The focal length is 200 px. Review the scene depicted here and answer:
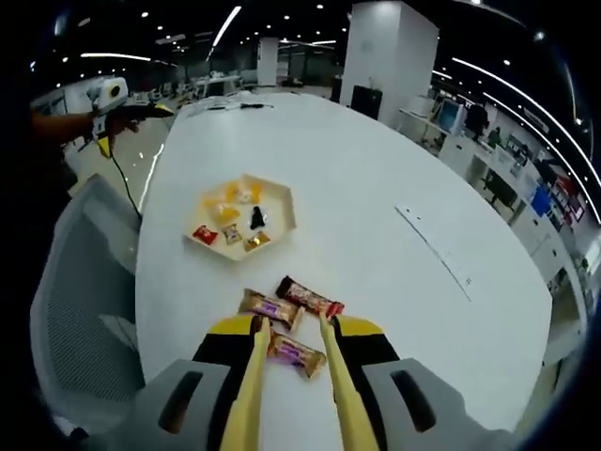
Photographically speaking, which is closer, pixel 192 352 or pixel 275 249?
pixel 192 352

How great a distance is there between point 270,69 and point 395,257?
6.484 m

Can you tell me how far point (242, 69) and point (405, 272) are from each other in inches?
253.57

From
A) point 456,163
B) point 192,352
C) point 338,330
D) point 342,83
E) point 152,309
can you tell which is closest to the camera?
point 338,330

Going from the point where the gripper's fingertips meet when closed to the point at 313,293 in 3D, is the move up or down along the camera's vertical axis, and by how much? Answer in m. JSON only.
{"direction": "down", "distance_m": 0.036}

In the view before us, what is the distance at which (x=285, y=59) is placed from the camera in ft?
14.347

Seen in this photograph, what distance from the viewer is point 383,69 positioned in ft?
6.049

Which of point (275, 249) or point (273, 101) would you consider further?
point (273, 101)

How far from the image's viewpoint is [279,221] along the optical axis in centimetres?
37.0

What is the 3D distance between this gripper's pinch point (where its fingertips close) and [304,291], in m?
0.148

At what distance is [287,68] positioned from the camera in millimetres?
4604

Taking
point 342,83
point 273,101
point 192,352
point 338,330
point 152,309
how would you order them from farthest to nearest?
point 342,83
point 273,101
point 152,309
point 192,352
point 338,330

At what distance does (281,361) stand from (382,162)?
660 millimetres

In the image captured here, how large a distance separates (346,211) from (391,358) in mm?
375

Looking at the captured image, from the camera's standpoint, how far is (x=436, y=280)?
0.308 metres

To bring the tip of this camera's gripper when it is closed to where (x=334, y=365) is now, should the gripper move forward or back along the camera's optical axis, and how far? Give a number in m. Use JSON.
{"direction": "back", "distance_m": 0.064}

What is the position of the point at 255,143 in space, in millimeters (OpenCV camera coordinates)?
(-142, -297, 632)

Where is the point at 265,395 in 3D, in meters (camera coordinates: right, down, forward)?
(-0.039, 0.202, 0.177)

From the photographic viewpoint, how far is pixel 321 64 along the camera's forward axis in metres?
4.397

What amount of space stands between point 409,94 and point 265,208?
3.113 m

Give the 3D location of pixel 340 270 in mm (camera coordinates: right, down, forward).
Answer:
(71, 67, 316)

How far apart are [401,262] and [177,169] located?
62.5cm

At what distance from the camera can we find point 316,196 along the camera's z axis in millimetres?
444

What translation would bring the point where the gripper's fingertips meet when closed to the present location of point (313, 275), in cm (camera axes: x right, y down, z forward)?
(1.4, 1.7, 17.7)

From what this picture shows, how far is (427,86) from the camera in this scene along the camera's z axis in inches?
81.16

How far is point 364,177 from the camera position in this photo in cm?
53.1

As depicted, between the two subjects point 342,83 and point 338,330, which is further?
point 342,83
